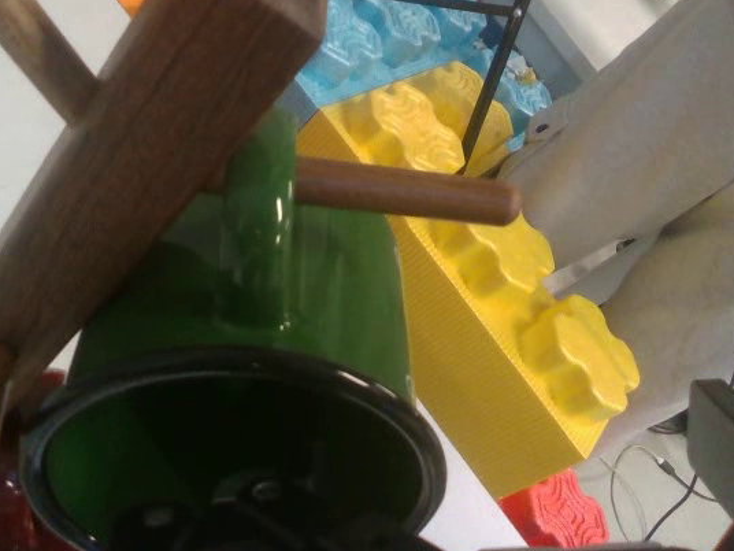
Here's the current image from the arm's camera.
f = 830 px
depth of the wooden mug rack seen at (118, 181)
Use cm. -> As far as I can tell, the wooden mug rack seen at (118, 181) is 14.4 centimeters from the camera.
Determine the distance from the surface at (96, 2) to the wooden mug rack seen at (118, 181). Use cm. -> The direct distance between the surface at (96, 2) and the wooden mug rack seen at (118, 181) works out to 46.7 centimeters.
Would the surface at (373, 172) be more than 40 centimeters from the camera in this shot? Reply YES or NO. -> NO
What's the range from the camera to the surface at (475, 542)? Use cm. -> The picture puts the surface at (475, 542) at a depth of 52.9 centimeters.
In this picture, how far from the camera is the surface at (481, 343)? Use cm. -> The distance from the camera to the surface at (481, 343) comes out to 84.3 centimeters.
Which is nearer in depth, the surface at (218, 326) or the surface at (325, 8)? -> Of the surface at (218, 326) and the surface at (325, 8), nearest the camera position is the surface at (325, 8).
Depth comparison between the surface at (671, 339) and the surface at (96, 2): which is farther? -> Of the surface at (671, 339) and the surface at (96, 2), the one sitting further away is the surface at (671, 339).
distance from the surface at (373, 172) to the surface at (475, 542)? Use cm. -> The direct distance between the surface at (373, 172) and the surface at (475, 542) works out to 42.1 centimeters.
